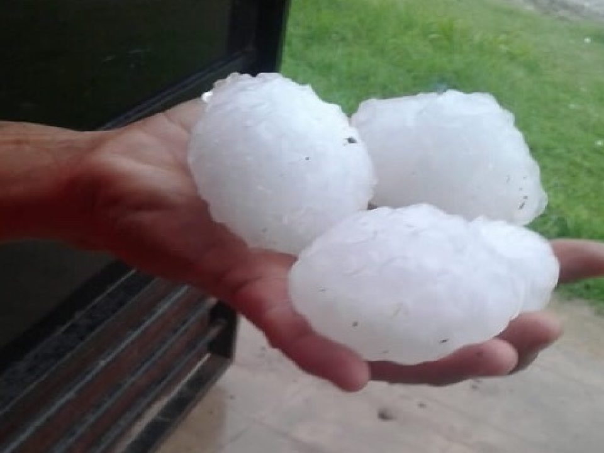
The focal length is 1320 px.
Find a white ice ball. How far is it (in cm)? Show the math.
Position in the image: (415, 282)
Edges: (289, 289), (557, 274)
Size in the image = sqrt((557 - 289)^2 + (289 - 274)^2) = 268 px
Real size: about 9.3 cm
Distance from the camera = focal length * real size / size in the image = 1320 * 9.3 / 268 = 45.8 cm
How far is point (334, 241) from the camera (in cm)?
46.8
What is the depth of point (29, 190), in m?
0.581
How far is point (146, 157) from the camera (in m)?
0.563
